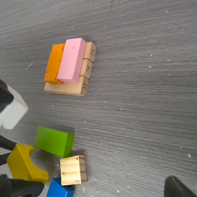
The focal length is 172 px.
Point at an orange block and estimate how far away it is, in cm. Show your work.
Location: (54, 64)
Edge pixels: (53, 83), (55, 44)
Size in the image = √((55 - 53)² + (83 - 44)²) = 39 px
Real size ≈ 6.1 cm
Distance = focal length × real size / size in the image = 172 × 6.1 / 39 = 26.9 cm
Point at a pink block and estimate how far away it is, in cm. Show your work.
Location: (71, 59)
Edge pixels: (67, 82), (77, 38)
Size in the image = √((77 - 67)² + (82 - 38)²) = 45 px
Real size ≈ 6.3 cm
Distance = focal length × real size / size in the image = 172 × 6.3 / 45 = 24.1 cm
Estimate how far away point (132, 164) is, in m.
0.19
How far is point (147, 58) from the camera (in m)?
0.22
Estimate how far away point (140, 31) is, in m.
0.23
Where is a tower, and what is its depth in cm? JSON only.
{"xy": [67, 88], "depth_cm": 25.4}
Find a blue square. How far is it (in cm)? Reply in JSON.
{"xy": [60, 196], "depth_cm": 20.8}
